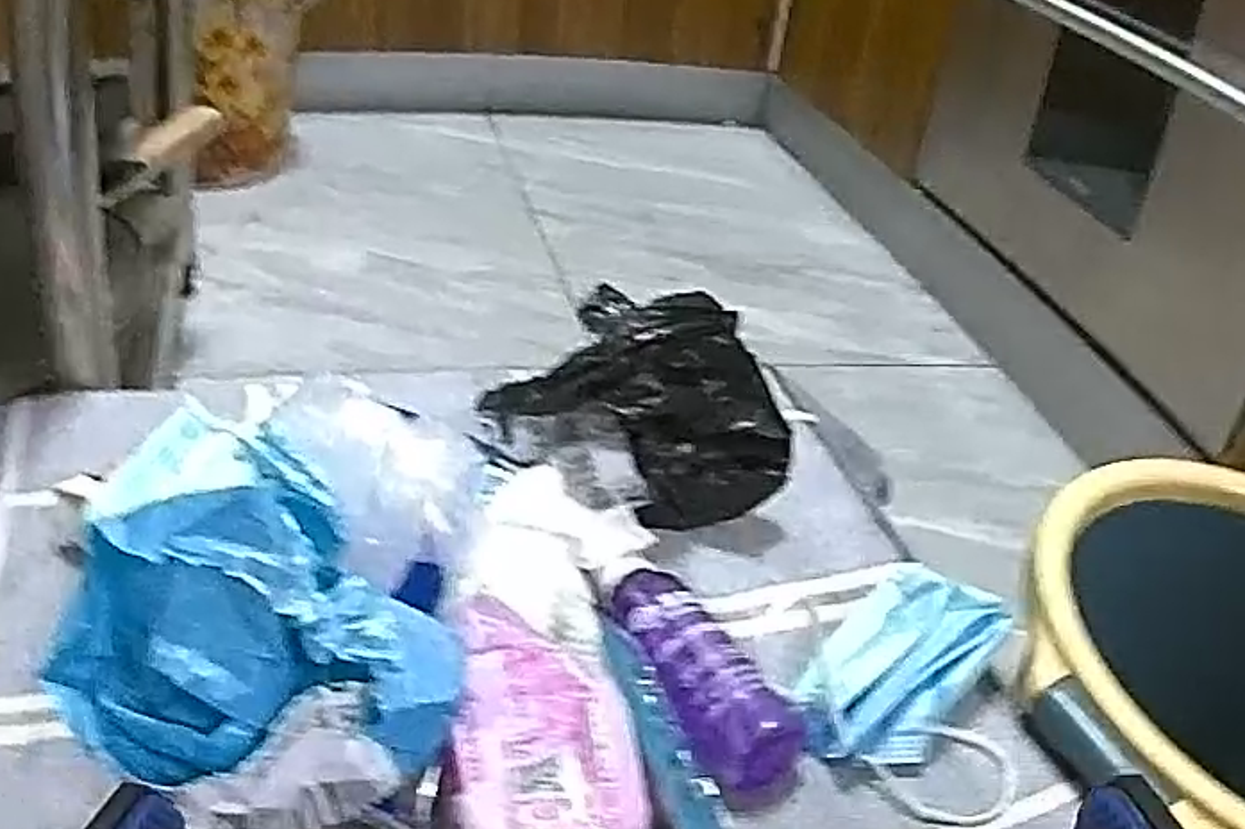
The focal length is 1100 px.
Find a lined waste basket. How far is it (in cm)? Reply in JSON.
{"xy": [243, 40], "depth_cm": 115.0}
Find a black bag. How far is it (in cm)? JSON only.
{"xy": [672, 406], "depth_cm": 42.5}
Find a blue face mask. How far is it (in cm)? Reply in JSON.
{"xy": [904, 683], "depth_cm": 36.9}
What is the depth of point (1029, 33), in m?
1.01
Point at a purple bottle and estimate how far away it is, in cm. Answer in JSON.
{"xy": [717, 692], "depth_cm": 35.3}
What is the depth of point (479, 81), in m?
1.54
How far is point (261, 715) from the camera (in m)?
0.25
